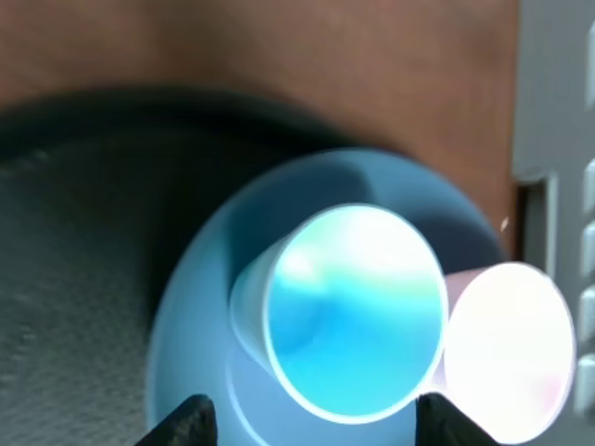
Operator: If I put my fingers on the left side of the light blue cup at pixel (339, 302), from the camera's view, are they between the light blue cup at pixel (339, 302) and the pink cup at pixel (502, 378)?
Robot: no
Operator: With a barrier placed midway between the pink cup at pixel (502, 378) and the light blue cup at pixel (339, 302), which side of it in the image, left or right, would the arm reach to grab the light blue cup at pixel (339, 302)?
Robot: left
